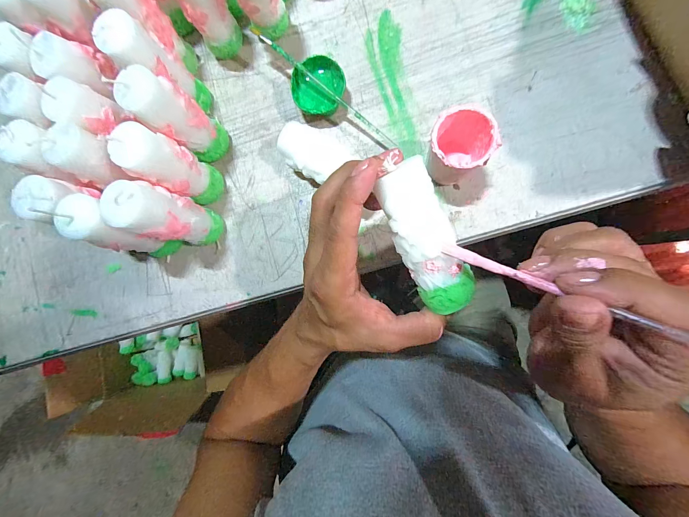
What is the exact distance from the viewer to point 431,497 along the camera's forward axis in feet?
0.657

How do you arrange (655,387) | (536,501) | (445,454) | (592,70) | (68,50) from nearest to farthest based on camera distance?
(655,387) < (536,501) < (445,454) < (68,50) < (592,70)

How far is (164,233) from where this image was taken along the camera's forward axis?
25.5cm

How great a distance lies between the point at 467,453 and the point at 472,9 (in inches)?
16.17

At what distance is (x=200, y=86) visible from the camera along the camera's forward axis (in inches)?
12.60

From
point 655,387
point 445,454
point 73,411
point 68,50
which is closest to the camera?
point 655,387

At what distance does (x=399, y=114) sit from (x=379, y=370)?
27.7 centimetres

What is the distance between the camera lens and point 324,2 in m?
0.329

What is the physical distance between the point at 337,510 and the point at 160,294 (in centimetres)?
27.5

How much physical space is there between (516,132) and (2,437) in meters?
2.308

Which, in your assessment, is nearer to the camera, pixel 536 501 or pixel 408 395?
pixel 536 501

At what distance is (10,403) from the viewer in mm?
1266

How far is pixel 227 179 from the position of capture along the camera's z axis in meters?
0.329

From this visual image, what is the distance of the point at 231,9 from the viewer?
31.7 cm

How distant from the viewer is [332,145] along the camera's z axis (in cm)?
28.6

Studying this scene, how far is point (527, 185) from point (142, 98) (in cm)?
34.5

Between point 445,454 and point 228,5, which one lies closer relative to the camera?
point 445,454

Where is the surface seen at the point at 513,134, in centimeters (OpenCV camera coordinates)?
(16.6, -12.1, 29.2)

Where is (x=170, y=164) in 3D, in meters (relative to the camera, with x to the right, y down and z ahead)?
(-0.150, -0.081, 0.256)

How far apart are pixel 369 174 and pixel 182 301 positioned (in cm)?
27.1

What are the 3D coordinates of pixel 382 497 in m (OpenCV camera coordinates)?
(0.025, 0.159, 0.198)

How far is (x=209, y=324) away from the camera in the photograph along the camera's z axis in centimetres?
98.6
